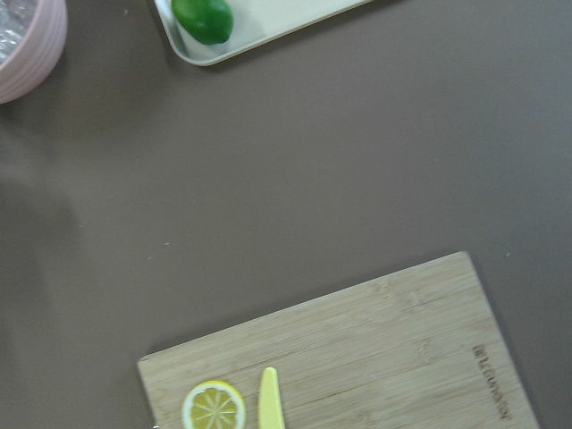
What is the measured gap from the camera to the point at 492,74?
1.332 ft

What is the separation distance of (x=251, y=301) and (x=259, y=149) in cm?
14.8

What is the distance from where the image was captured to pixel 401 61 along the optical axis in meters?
0.414

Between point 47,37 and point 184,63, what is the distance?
12.3 cm

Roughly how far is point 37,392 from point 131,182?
215 millimetres

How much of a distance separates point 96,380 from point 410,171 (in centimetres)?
35.5

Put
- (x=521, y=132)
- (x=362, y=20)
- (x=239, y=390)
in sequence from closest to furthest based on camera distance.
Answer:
(x=239, y=390)
(x=521, y=132)
(x=362, y=20)

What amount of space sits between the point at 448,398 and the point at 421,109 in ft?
0.871

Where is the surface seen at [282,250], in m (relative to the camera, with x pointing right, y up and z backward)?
(-0.003, -0.032, -0.397)

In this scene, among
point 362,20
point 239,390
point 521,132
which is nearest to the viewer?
point 239,390

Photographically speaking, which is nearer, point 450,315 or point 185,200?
point 450,315

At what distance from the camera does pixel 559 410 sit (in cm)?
36.4

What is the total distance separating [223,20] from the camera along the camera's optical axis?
0.398m

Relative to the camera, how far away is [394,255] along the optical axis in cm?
39.1

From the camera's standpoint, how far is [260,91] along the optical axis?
0.419 m

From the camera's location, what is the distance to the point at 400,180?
15.69 inches

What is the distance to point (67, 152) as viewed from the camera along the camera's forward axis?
419 millimetres

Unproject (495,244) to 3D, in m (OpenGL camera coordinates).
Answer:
(0.194, -0.026, -0.386)

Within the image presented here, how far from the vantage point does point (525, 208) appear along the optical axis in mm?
388

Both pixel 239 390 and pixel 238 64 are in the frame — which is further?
pixel 238 64

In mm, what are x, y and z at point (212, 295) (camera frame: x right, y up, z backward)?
(-70, -74, -393)

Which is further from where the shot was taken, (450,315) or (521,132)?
(521,132)

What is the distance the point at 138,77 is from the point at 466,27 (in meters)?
0.336
